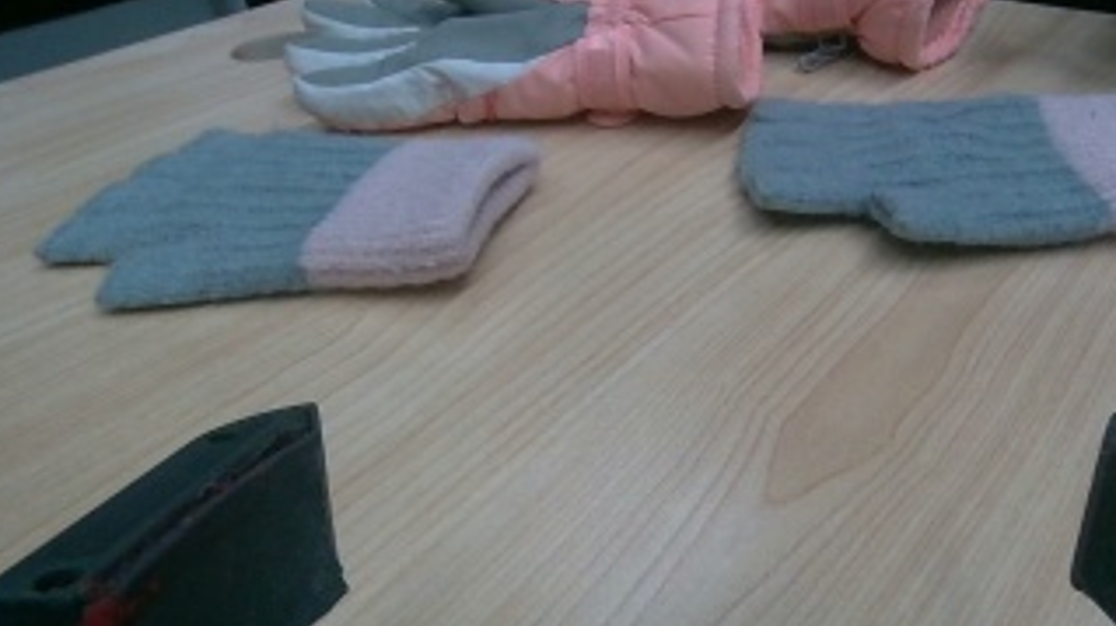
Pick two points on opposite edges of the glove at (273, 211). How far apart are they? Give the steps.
Actual size ≈ 15.9 cm
Edge pixels: (59, 229), (526, 190)
Size in pixels = √((526 - 59)² + (229 - 190)²) = 469 px
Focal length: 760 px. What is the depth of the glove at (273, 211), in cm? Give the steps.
Distance = focal length × actual size / size in pixels = 760 × 15.9 / 469 = 25.8 cm
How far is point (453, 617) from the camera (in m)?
0.145
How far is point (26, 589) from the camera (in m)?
0.056
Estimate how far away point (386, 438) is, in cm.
18.2
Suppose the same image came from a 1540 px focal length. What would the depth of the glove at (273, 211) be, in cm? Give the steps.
Distance = focal length × actual size / size in pixels = 1540 × 15.9 / 469 = 52.2 cm
